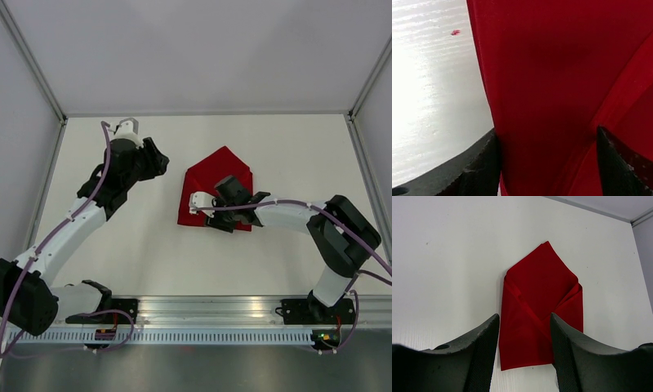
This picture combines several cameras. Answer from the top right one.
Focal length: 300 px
If you measured straight from pixel <491, 69> to the napkin at <561, 23> with a ruler, what would you get? -> around 1.5 inches
Pixel <559, 85> from pixel <420, 5>, distance? -> around 2.7 inches
How far off is pixel <447, 112> from pixel <590, 27>? -> around 3.1 inches
How much distance separates the camera from the napkin at <561, 23>? -> around 5.2 inches
